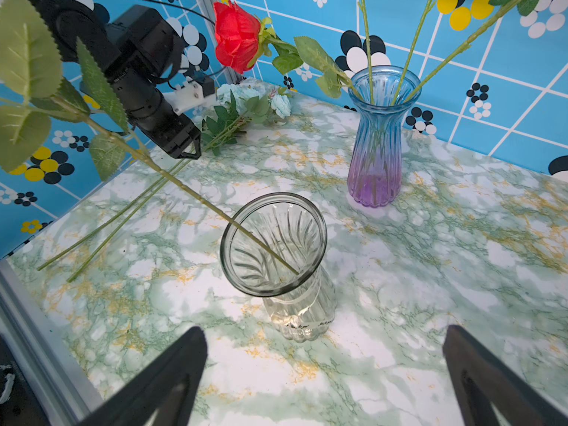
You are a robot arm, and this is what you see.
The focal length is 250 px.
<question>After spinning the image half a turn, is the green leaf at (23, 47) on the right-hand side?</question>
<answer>Yes</answer>
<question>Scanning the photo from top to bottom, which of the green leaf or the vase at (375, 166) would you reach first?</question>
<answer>The green leaf</answer>
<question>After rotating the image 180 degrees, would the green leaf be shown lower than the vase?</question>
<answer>Yes</answer>
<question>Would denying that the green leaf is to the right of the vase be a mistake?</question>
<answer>No</answer>
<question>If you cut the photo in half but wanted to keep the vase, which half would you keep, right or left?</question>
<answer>Right</answer>
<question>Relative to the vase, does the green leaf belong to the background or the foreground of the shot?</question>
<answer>The foreground</answer>
